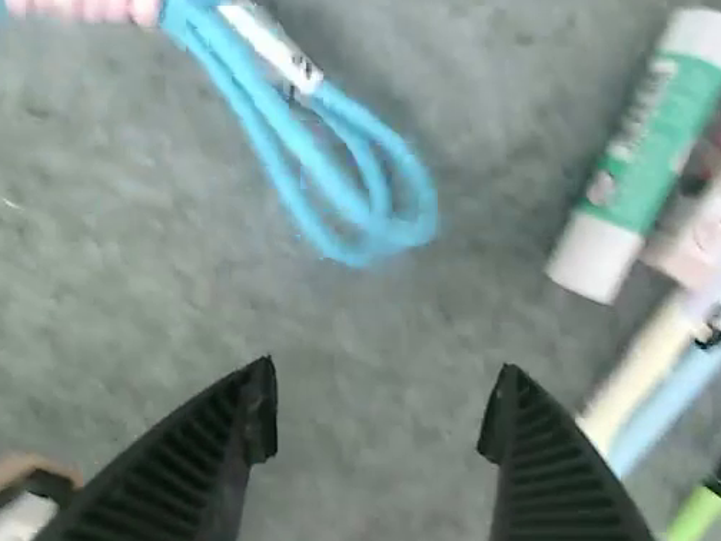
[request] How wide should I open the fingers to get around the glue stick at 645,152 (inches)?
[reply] 0.8 inches
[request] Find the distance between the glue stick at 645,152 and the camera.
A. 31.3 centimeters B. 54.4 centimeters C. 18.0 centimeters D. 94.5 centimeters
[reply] C.
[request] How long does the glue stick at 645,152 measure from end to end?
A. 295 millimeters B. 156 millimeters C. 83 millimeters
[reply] C.
